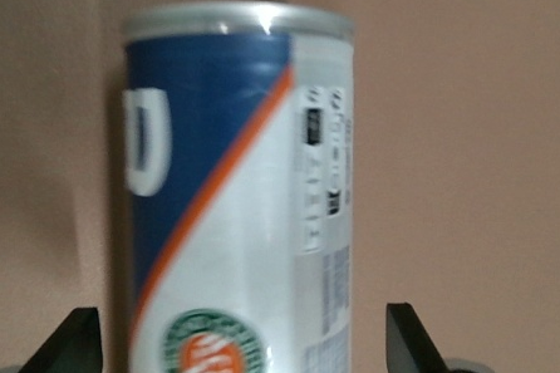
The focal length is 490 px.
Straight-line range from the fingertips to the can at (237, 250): 44 millimetres.
